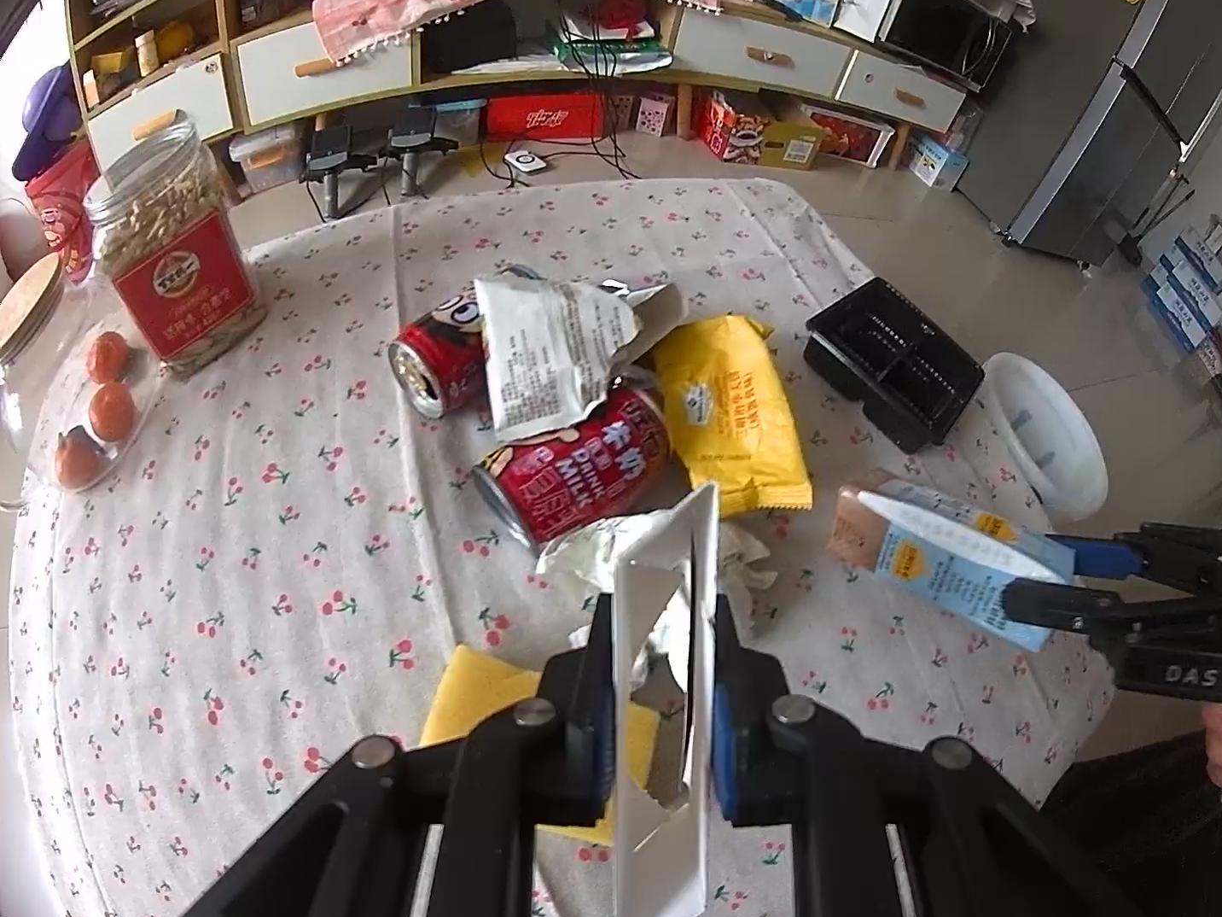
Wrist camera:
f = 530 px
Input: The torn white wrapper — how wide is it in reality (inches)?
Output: 2.8 inches or so.
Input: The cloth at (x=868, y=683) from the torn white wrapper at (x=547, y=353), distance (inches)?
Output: The distance is about 9.0 inches.
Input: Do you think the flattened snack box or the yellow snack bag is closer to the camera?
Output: the flattened snack box
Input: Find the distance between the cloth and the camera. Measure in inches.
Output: It's roughly 9.6 inches from the lens.
